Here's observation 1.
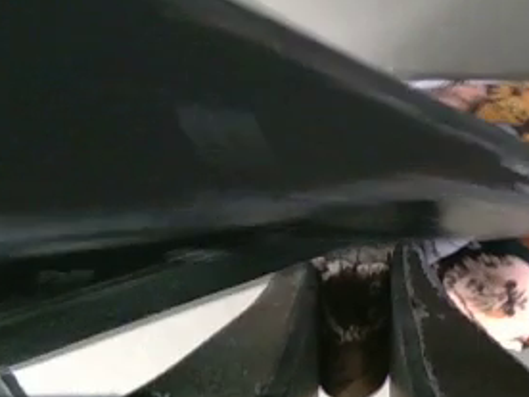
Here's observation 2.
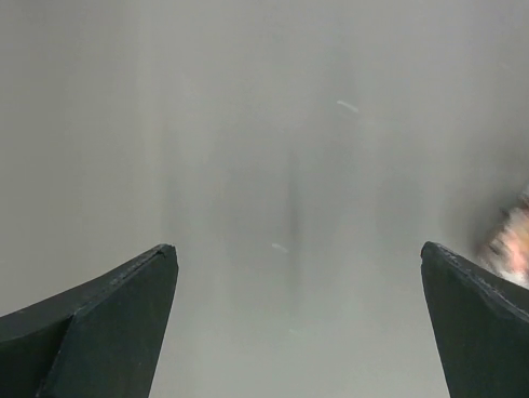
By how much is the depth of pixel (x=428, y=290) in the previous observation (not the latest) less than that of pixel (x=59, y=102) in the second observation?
14.4 cm
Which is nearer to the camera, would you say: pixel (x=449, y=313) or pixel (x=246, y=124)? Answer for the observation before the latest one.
pixel (x=246, y=124)
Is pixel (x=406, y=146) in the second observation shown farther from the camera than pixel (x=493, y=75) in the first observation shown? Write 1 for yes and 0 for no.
1
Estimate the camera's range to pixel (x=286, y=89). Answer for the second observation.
25.0 cm
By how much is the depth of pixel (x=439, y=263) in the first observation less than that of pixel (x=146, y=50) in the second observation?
12.0 cm
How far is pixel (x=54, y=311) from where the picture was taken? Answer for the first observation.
8.5 cm
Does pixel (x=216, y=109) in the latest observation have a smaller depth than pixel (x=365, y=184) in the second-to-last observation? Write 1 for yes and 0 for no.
0
